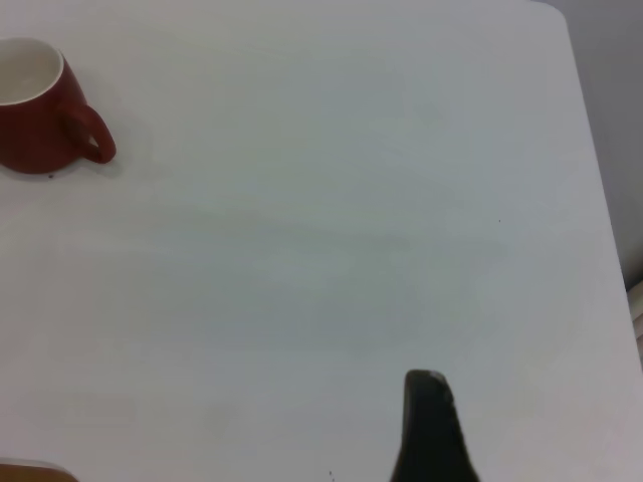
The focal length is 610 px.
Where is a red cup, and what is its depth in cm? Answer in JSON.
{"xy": [47, 121], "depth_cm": 49.5}
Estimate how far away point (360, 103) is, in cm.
62.4
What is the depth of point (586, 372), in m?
0.493
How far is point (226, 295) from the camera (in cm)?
50.4
